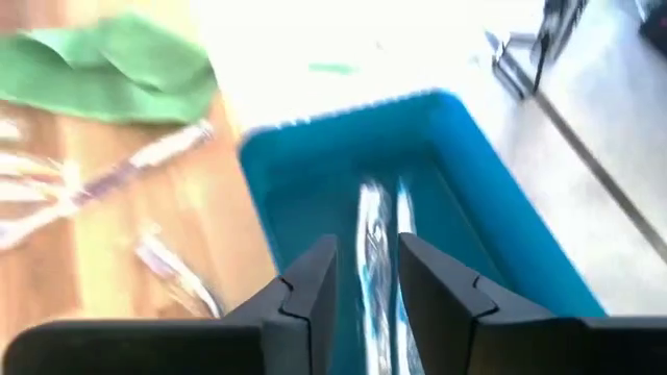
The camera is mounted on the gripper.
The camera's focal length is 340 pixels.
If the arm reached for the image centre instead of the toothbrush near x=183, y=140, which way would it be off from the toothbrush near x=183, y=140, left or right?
right

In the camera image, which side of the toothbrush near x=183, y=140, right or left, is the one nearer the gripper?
right

